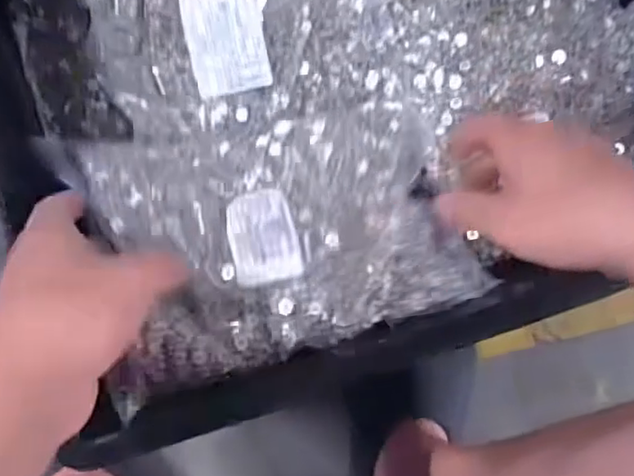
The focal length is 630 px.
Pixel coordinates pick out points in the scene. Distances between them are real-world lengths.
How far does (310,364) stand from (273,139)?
340 mm

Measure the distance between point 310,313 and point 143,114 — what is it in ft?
0.592

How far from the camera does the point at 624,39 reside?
0.446 m

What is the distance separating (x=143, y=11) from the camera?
428mm

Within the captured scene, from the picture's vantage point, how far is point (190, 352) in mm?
369

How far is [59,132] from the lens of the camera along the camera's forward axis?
0.454 meters

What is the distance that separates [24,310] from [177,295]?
0.457 ft

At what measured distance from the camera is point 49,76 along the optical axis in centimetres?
45.0

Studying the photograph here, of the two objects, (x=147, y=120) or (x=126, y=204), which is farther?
(x=147, y=120)

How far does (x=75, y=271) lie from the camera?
0.857ft

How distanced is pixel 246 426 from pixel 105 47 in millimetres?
428

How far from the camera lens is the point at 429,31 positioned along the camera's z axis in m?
0.458

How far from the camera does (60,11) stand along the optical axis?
17.49 inches

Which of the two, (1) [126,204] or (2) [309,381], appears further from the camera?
(2) [309,381]

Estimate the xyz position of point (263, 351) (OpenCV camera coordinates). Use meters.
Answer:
(-0.032, 0.067, 0.373)

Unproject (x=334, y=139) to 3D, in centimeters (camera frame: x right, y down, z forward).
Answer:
(1.1, -6.4, 41.0)

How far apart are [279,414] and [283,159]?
37.8cm

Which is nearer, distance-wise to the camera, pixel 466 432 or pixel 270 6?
pixel 270 6

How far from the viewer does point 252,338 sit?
14.72 inches

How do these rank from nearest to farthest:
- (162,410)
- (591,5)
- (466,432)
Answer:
(162,410), (591,5), (466,432)

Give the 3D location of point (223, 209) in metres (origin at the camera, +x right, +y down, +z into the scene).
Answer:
(-0.060, -0.018, 0.406)

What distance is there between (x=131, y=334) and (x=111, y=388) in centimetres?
9.0

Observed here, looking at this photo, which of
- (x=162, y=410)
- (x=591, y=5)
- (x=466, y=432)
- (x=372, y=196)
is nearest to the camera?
(x=162, y=410)
